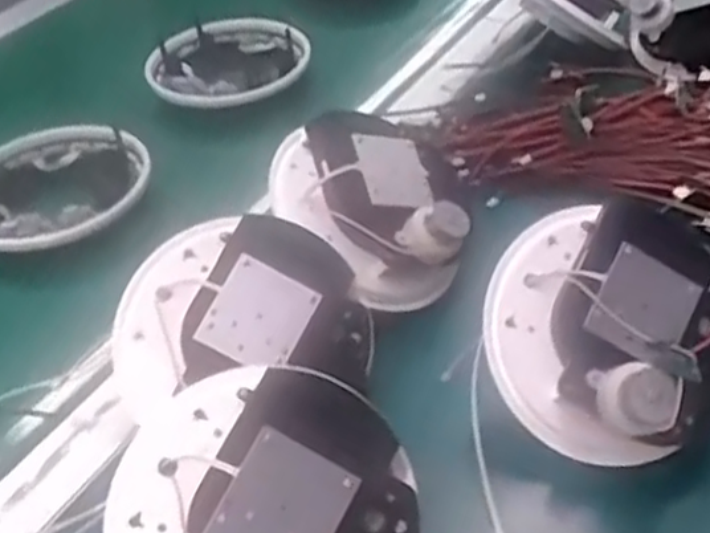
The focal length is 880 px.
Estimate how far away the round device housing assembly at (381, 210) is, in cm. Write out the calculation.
Endpoints: (294, 130), (451, 284)
Real size ~ 13.0 cm
Size in the image = sqrt((451 - 294)**2 + (284 - 130)**2) = 220 px
Distance = focal length * real size / size in the image = 880 * 13.0 / 220 = 52.0 cm
